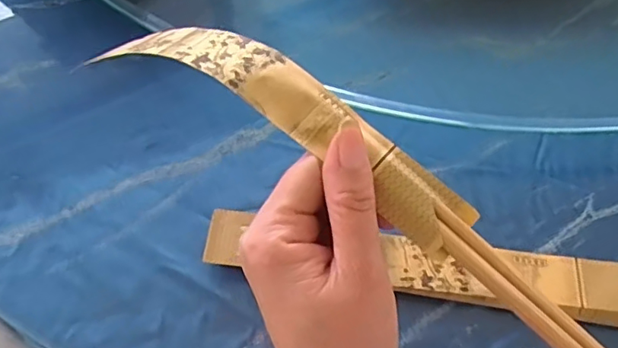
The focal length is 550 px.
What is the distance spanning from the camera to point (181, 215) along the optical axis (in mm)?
354

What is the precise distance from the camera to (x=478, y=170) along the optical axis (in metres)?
0.379

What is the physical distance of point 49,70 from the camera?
40.4 centimetres

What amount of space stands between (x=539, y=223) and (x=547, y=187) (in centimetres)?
2.8

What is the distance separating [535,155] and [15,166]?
13.86 inches

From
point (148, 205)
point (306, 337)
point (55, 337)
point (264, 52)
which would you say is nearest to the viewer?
point (306, 337)

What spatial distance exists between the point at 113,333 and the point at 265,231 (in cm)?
15.5

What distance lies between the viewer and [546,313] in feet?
0.701

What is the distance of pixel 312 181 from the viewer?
221 millimetres

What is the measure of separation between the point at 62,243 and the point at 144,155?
0.077 m

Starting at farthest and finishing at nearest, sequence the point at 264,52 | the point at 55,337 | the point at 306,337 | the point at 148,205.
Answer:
1. the point at 148,205
2. the point at 55,337
3. the point at 264,52
4. the point at 306,337

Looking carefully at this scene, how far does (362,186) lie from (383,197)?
0.50 inches

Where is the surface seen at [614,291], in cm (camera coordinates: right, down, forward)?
(17.9, 6.8, 32.3)

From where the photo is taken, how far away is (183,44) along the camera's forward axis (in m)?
0.254

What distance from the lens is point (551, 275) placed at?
326 millimetres

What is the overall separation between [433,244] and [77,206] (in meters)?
0.239

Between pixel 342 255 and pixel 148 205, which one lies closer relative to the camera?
pixel 342 255

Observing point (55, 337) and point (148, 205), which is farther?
point (148, 205)

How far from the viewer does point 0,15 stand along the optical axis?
425mm

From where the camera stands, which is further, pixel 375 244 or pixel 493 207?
pixel 493 207

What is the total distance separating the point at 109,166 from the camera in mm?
369

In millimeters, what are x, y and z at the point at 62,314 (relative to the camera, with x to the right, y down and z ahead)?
(-142, 80, 317)

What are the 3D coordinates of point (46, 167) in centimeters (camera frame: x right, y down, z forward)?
(-17.4, -0.4, 36.6)
